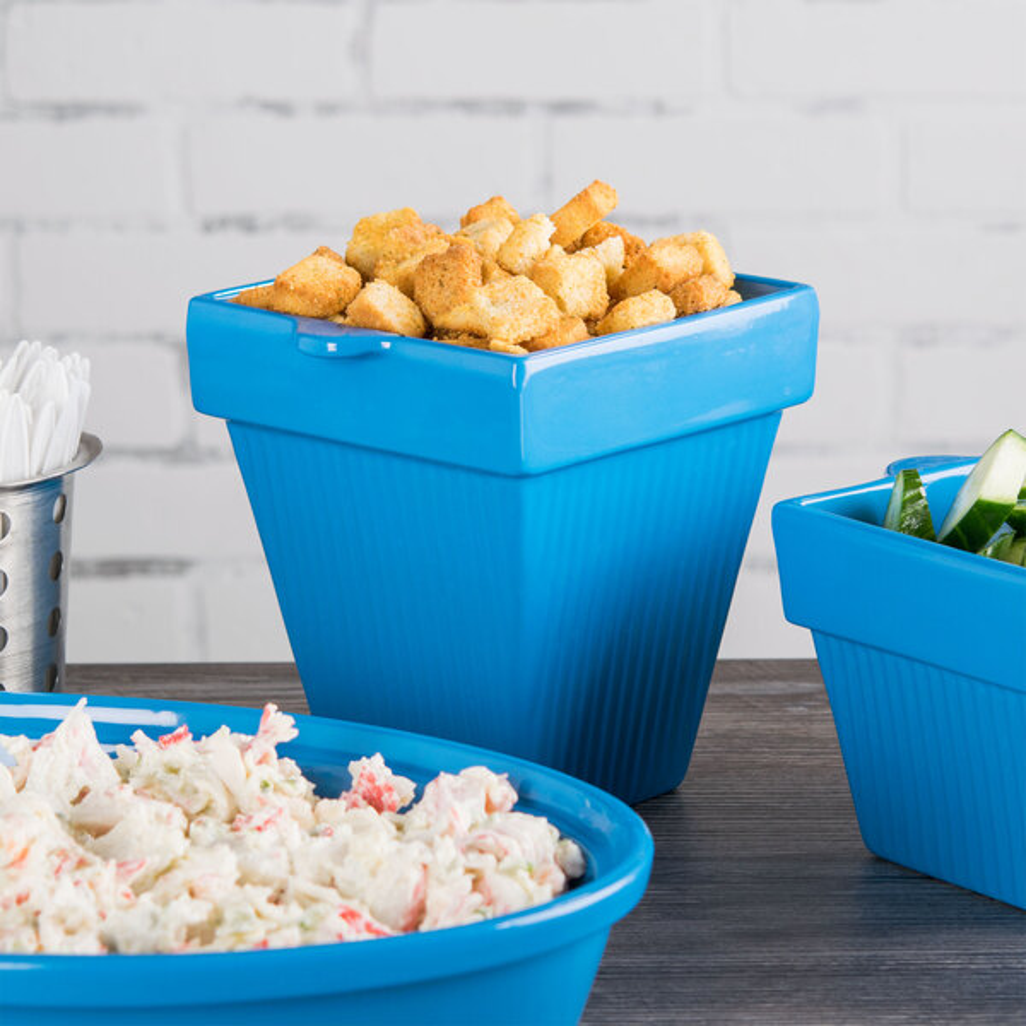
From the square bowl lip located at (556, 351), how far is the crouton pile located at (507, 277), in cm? approximately 6.2 cm
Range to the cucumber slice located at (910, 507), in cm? approximately 83.1 cm
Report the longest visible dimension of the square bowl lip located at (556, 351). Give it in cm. approximately 19.9 cm
